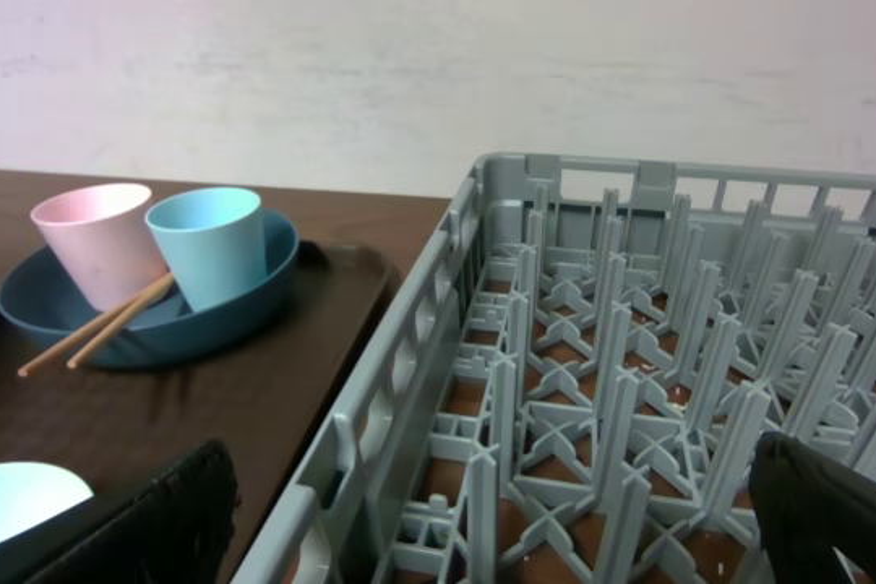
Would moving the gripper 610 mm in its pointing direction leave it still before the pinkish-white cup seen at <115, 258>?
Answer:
no
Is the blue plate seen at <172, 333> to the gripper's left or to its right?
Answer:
left
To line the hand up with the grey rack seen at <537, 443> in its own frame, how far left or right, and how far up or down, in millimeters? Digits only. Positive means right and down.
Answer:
30, 125
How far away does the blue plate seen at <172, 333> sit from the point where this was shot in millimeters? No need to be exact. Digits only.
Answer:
336
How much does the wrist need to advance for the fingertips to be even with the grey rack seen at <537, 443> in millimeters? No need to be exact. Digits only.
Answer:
155
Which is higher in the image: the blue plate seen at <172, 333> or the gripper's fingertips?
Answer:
the blue plate seen at <172, 333>
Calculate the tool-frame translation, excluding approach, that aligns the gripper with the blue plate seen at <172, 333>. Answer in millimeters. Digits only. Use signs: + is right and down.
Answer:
-199, 94
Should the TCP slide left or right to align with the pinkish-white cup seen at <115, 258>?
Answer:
left
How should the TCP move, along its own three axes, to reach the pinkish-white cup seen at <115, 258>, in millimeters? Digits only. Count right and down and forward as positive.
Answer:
-262, 63, 275
